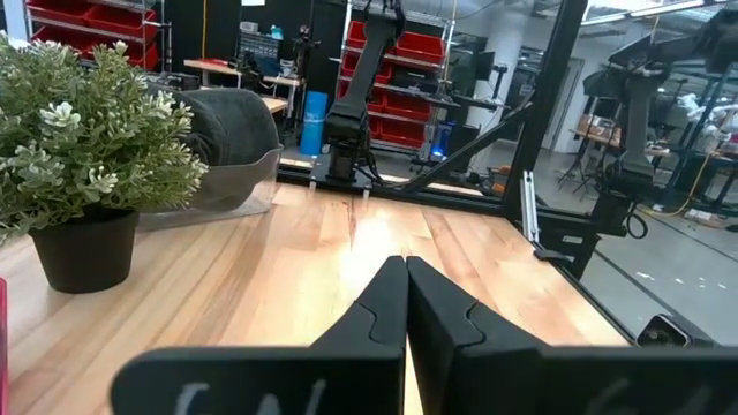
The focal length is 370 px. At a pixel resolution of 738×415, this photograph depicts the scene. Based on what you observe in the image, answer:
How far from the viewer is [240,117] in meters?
0.561

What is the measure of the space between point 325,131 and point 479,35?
14.395ft

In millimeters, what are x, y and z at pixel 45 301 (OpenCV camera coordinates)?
(-295, 82, 333)

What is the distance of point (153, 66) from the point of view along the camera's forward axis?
15.790ft

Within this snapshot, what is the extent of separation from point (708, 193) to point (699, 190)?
11.2 centimetres

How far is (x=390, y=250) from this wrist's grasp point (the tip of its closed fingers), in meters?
0.453

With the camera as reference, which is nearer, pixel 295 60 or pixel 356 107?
pixel 356 107

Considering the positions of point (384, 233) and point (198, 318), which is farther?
point (384, 233)

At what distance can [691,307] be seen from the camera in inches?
101.45

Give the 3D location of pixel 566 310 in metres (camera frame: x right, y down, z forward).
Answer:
(0.259, 0.132, 0.493)

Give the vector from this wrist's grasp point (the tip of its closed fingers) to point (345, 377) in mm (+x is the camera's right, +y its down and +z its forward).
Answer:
(-13, -3, -75)

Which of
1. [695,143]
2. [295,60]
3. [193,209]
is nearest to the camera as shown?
[193,209]

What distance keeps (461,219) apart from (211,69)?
4.765 meters

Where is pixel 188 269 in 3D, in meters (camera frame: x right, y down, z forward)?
(-0.208, 0.066, 0.420)

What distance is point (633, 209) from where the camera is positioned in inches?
32.67

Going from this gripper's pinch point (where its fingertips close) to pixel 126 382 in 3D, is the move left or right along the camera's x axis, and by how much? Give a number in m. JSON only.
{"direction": "left", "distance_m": 0.033}

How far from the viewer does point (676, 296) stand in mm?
2691

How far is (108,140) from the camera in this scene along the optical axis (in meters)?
0.296

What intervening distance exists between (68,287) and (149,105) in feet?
0.627

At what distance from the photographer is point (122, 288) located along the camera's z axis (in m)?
0.369

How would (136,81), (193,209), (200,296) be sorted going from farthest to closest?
(193,209) > (200,296) > (136,81)

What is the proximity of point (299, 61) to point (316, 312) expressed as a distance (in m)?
4.908

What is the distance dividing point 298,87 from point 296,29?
0.834 m

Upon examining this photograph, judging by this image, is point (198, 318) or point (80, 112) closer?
point (80, 112)

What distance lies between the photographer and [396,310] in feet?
0.234

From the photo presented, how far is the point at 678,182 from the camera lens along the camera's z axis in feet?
13.421

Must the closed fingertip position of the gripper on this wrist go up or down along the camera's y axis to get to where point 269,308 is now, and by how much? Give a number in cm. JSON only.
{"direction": "down", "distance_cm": 8.1}
